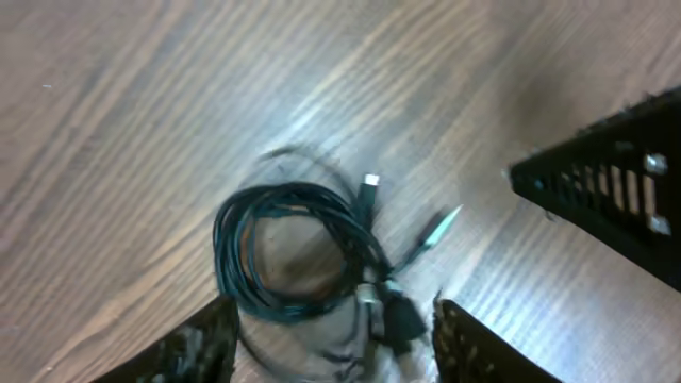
the silvery plug at column 370, row 188 lateral displacement = right: 2.1cm
fingertips to the silvery plug at column 370, row 188 along approach axis = 15.3cm
